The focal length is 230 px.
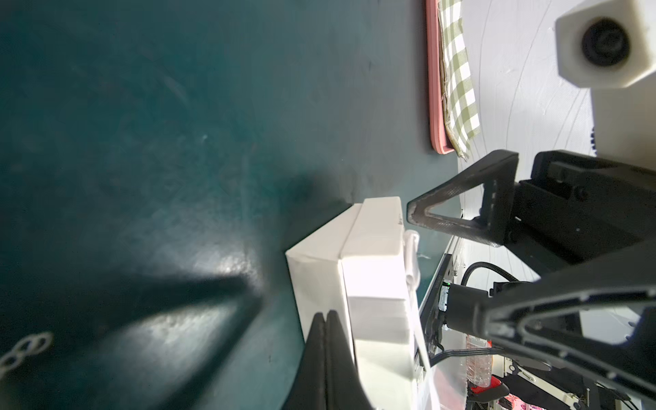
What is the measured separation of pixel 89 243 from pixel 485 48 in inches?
26.00

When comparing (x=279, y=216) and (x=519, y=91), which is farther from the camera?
(x=519, y=91)

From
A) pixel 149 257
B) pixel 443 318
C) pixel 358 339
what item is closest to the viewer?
pixel 149 257

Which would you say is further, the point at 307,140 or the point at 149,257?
the point at 307,140

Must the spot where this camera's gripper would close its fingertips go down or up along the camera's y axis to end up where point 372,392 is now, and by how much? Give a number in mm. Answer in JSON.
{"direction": "down", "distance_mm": 29}

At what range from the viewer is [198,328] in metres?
0.080

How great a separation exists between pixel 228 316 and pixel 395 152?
189mm

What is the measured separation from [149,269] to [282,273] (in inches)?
2.13

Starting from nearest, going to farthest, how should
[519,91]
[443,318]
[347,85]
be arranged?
[347,85] → [443,318] → [519,91]

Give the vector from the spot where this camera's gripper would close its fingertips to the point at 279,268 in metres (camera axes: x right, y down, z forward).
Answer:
(-0.022, -0.019, 0.013)

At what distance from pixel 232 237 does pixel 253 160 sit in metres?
0.030

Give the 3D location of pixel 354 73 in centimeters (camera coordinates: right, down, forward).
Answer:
(2.1, -8.1, 16.1)

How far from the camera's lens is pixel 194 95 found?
7.8 cm

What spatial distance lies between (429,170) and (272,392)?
0.305 m

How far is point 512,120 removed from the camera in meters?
0.487

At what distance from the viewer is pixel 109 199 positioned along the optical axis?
0.200ft

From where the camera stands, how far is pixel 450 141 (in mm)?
395

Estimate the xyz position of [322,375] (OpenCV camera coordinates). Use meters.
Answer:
(-0.001, 0.047, 0.065)

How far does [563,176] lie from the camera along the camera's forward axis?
0.143m

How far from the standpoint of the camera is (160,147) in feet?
0.230

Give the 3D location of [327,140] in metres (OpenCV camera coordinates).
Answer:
(0.001, -0.032, 0.137)

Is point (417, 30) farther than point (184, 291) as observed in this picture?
Yes

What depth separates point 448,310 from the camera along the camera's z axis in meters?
0.332

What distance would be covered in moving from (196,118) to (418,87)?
0.277 m

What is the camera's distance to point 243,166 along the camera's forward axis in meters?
0.093

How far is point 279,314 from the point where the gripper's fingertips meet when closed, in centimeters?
2.5

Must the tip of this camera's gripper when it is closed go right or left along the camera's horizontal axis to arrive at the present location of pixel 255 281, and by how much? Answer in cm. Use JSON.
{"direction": "left", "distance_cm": 3.0}
